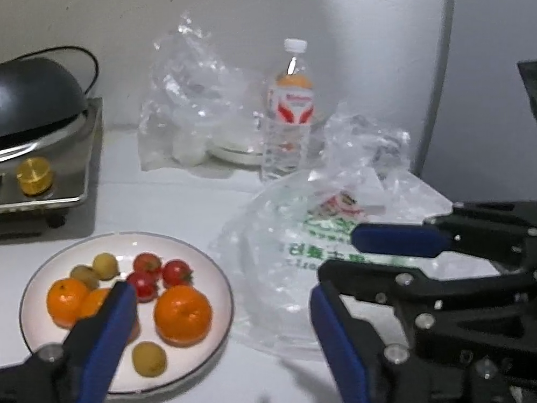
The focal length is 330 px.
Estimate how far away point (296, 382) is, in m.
0.225
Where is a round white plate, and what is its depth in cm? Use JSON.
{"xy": [39, 330], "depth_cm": 22.1}
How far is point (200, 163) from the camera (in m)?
0.566
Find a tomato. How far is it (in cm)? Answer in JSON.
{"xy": [176, 271], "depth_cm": 28.6}
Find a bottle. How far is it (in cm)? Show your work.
Pixel: (287, 124)
Edges: (266, 108), (314, 115)
Size in pixels = √((314 − 266)² + (115 − 108)²) = 49 px
Actual size ≈ 6.9 cm
Depth = focal length × actual size / size in pixels = 330 × 6.9 / 49 = 46.5 cm
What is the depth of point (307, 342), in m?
0.250
